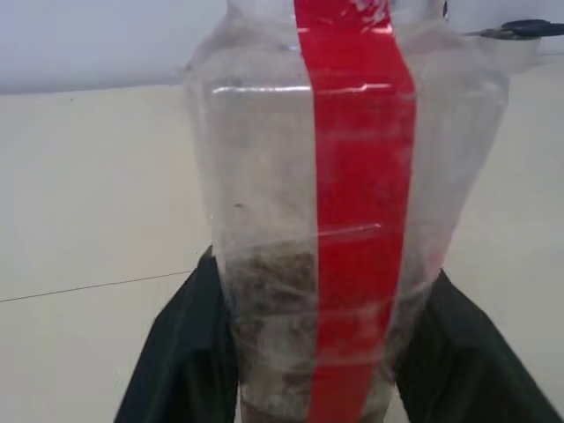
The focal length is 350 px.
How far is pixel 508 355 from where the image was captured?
2.44 inches

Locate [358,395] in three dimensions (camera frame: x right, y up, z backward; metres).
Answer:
(0.014, -0.036, -0.067)

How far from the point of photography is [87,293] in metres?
0.195

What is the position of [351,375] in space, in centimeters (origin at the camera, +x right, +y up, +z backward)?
(1.2, -3.1, -6.5)

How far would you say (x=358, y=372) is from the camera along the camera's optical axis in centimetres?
6.5

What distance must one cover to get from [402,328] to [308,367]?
1.9cm

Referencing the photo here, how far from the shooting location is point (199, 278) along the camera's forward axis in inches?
2.64

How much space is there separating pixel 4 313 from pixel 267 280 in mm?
197

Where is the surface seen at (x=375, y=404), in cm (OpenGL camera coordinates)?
(1.9, -3.9, -7.0)

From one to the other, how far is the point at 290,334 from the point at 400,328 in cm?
2.0

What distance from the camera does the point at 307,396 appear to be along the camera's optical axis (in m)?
0.066

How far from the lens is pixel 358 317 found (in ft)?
0.199

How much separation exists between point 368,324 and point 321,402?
19mm

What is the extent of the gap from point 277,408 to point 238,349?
0.049ft

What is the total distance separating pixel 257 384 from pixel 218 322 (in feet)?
0.061

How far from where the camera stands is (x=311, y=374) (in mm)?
64

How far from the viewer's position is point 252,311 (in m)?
0.063

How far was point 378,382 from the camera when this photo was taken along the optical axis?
2.66 inches
